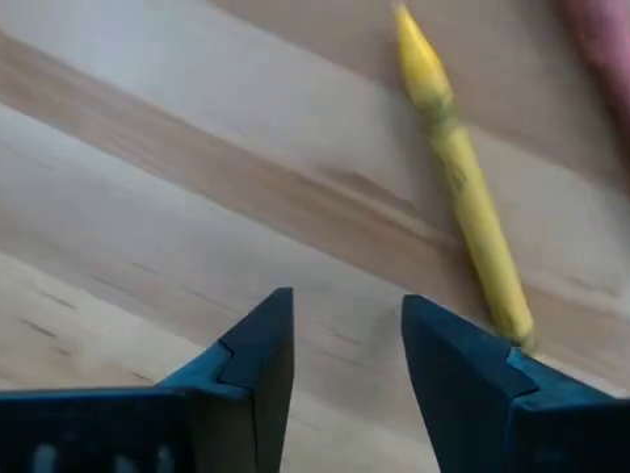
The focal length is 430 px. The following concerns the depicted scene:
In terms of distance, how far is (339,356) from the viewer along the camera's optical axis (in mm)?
122

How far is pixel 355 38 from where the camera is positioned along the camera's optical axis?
9.6 centimetres

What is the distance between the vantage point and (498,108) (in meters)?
0.096

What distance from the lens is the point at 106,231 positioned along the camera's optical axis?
0.395 feet

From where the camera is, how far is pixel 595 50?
89 mm

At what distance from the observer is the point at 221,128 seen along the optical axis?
0.107 metres

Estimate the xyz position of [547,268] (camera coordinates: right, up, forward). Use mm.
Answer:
(58, -8, 105)

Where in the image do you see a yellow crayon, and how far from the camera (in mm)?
(458, 184), 98 mm

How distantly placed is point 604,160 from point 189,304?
11.2 cm

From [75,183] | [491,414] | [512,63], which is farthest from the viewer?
[75,183]

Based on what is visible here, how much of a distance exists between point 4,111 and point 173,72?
50 millimetres

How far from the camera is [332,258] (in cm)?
11.3

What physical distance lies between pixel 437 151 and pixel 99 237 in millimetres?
95

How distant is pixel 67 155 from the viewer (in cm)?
11.5

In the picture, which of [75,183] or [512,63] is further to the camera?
[75,183]

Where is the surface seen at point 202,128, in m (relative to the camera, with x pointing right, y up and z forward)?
(-0.028, 0.027, 0.107)

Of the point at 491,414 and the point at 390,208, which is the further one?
the point at 390,208

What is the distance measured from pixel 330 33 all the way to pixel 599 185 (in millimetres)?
71
